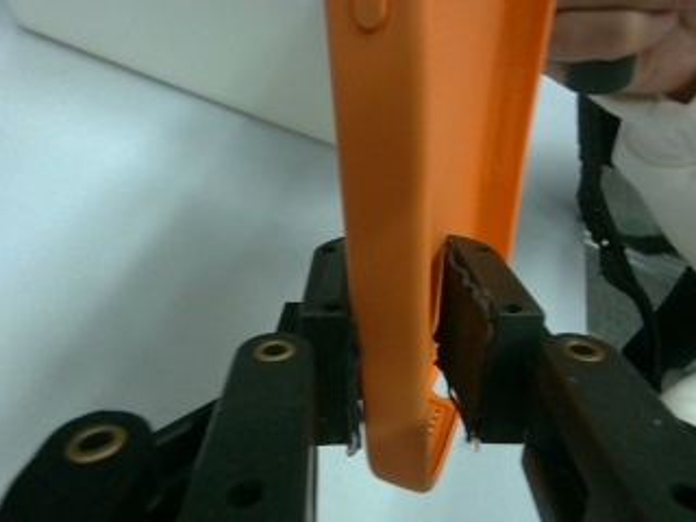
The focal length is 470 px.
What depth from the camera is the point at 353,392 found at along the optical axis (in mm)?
83

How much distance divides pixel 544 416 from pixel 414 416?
0.02m

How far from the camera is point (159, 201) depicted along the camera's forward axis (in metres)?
0.25

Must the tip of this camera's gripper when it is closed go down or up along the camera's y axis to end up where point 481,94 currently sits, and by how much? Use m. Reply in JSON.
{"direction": "up", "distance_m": 0.050}

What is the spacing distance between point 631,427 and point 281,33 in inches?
9.96

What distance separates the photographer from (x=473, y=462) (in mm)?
203

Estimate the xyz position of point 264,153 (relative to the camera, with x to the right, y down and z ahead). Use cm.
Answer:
(-5.1, -6.6, 28.9)

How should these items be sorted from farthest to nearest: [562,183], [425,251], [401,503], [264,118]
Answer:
[562,183], [264,118], [401,503], [425,251]

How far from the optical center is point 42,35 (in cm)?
30.8

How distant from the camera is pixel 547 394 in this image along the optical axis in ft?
0.23

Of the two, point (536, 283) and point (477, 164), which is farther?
point (536, 283)

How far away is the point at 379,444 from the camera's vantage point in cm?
9.3

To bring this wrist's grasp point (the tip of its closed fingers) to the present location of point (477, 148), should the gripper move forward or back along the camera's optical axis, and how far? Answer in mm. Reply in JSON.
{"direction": "forward", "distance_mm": 39}

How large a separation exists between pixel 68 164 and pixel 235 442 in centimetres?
24.8

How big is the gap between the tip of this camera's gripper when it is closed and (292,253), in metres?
0.14

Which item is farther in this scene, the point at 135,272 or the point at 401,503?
the point at 135,272

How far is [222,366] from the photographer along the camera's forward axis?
0.20 m

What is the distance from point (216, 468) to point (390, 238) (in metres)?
0.04

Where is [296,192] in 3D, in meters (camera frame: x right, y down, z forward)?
(-0.029, -0.040, 0.275)

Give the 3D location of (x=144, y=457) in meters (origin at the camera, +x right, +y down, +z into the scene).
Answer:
(-0.024, 0.024, 0.057)

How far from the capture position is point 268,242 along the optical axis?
0.25 metres

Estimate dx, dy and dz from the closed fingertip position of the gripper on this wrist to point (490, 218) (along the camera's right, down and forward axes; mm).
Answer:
(41, -18, 65)

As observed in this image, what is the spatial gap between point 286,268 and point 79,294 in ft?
0.30

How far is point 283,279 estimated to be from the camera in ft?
0.78

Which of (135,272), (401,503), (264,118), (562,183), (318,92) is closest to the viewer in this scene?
(401,503)

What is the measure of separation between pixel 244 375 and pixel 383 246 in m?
0.03

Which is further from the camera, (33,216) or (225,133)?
(225,133)
